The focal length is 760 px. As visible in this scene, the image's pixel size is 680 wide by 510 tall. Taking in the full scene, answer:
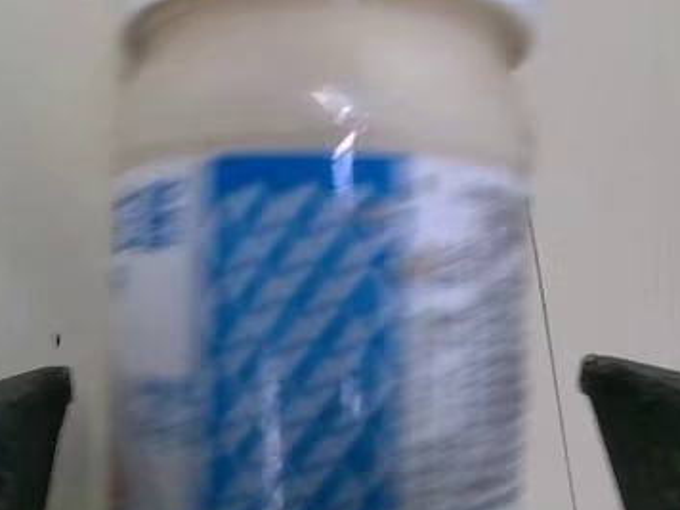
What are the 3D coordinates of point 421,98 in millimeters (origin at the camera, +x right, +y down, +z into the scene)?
(9, -17, 87)

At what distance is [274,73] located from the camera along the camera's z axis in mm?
84

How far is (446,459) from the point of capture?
0.086 meters

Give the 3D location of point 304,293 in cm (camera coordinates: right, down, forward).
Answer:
(-0.4, 0.4, 8.0)

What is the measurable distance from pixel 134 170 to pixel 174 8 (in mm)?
20

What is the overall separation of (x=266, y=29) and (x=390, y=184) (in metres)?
0.023

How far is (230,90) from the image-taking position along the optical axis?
0.278ft

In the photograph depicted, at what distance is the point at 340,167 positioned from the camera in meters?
0.081

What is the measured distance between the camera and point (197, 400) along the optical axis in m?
0.082

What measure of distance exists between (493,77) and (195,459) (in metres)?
0.059

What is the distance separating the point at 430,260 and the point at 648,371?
0.031m

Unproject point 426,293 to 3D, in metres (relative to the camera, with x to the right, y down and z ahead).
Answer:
(0.009, 0.004, 0.084)

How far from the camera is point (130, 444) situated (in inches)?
3.37

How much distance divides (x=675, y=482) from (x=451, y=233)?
35 millimetres

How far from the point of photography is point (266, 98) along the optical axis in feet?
0.274

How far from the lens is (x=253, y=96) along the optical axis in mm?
84

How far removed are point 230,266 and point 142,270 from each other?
0.041 feet

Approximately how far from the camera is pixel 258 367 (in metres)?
0.080
